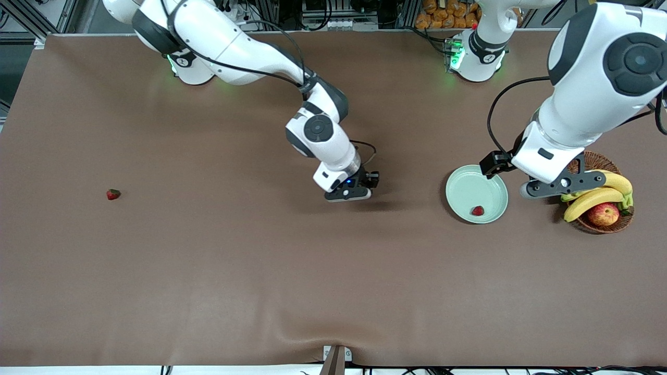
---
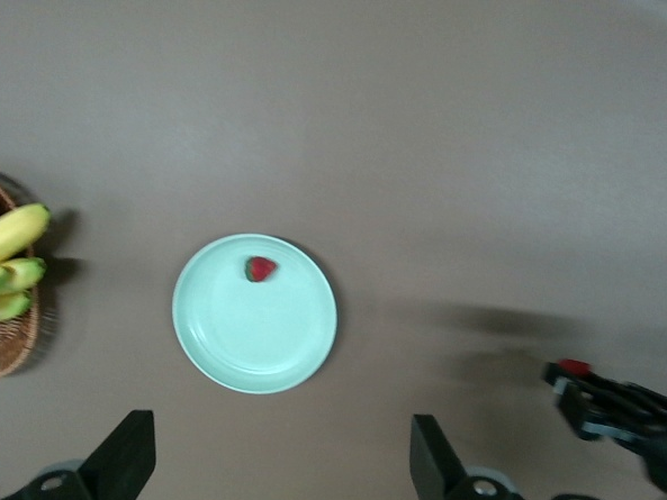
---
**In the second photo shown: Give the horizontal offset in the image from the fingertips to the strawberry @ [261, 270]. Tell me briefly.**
Estimate: 4.8 centimetres left.

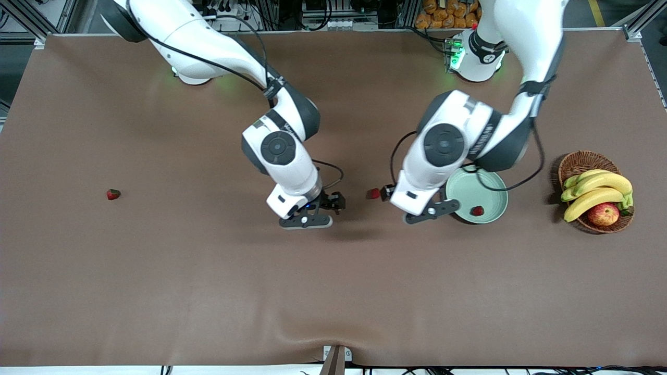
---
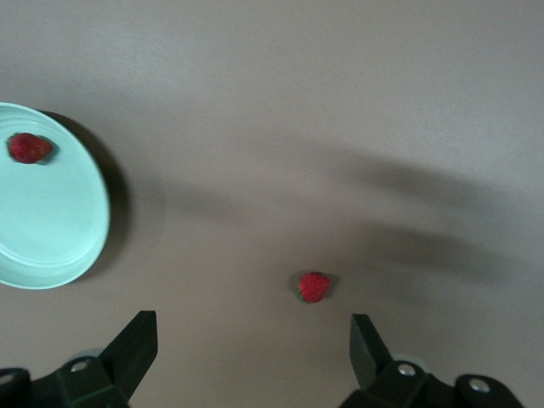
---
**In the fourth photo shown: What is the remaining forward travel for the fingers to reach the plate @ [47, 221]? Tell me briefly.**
Roughly 20.3 centimetres ahead of the tips.

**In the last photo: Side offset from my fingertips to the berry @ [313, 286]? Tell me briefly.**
Roughly 5.0 centimetres right.

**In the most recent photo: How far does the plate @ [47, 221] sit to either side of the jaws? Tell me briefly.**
Close to 24.4 centimetres left.

